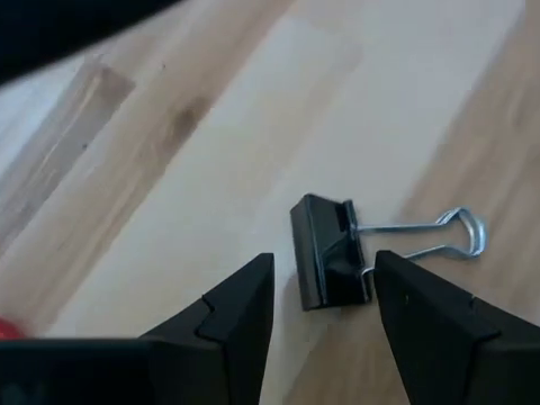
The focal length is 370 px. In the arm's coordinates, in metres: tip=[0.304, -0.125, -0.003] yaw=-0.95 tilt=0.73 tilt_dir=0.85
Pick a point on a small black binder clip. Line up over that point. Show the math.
Small black binder clip: at (332, 269)
Spot straight below the gripper: (328, 270)
Error right in the picture ~ 0.001 m
Error up in the picture ~ 0.000 m
Picture right, in the arm's axes = (cos(yaw), sin(yaw)) = (cos(-0.95), sin(-0.95)) = (0.582, -0.813)
Picture up, in the arm's axes = (-sin(yaw), cos(yaw)) = (0.813, 0.582)
Move = error right * picture right + error up * picture up = 0.001 * (0.582, -0.813) + 0.000 * (0.813, 0.582) = (0.001, -0.001) m
New position = tip + move = (0.304, -0.125) + (0.001, -0.001) = (0.305, -0.126) m
Length of the move = sqrt(0.001**2 + (-0.001)**2) = 0.001 m
Already lined up (within 0.02 m)? 0.001 < 0.02, so yes
